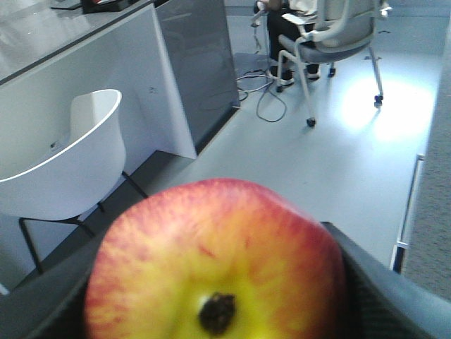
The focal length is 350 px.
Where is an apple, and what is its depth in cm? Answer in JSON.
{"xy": [212, 258], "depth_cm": 7.9}
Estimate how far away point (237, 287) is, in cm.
7.9
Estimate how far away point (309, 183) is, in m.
1.797
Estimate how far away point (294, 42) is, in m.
2.121
